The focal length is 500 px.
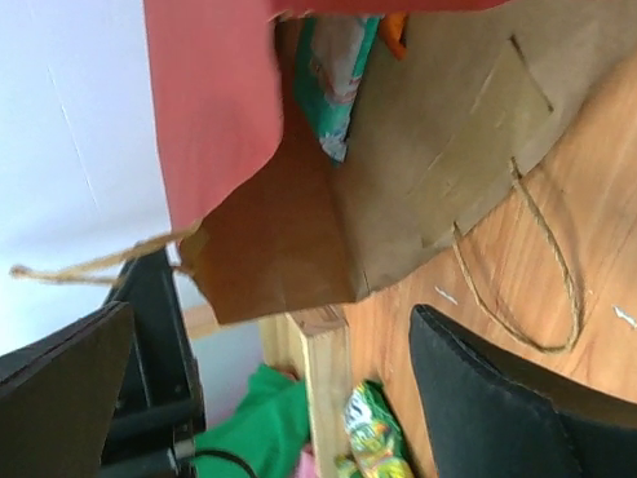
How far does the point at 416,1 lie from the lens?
126 mm

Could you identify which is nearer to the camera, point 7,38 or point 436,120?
point 436,120

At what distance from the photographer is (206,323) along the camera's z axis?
24.06 inches

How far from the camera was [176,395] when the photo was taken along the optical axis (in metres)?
0.25

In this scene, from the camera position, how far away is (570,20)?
8.39 inches

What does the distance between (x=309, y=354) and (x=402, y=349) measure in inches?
5.83

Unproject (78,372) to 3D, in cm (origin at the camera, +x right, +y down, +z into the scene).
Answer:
(-5.3, 2.9, 10.7)

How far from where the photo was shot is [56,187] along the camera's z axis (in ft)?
2.01

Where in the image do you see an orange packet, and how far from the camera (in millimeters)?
[396, 34], 321 millimeters

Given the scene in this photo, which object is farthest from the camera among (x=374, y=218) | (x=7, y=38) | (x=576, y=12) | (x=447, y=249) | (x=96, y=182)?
(x=96, y=182)

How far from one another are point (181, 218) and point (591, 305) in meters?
0.20

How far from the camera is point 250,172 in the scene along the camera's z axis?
180 millimetres

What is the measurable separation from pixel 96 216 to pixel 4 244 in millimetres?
119

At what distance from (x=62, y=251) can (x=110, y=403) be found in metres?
0.61

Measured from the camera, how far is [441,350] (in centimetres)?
12.1

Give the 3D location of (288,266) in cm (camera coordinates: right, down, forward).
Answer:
(-2.4, 2.3, 40.6)

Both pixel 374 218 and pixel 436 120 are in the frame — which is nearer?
pixel 436 120

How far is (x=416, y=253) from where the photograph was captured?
376 mm
